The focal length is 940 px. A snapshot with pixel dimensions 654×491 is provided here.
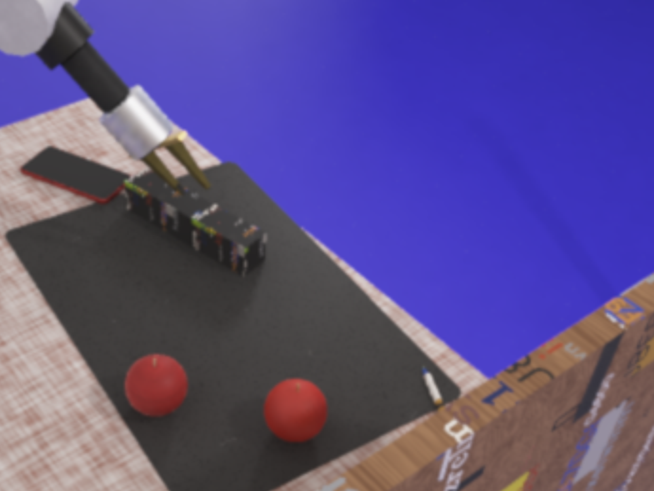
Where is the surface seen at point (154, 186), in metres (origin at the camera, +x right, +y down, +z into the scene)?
(-0.229, -0.078, 1.239)

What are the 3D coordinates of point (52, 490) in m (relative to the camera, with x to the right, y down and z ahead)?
(-0.277, 0.247, 0.919)

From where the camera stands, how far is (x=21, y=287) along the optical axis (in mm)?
1142

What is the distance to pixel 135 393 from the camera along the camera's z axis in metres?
0.97

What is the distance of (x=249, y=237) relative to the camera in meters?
1.17

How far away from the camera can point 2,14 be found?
37.80 inches

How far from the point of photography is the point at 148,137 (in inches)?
40.86

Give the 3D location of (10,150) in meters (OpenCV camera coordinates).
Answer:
(-0.464, -0.139, 1.361)

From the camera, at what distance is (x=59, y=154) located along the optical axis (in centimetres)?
134.7

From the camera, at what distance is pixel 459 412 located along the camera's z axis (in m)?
0.48

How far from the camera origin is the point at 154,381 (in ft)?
3.17

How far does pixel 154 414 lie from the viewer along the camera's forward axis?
3.213 feet
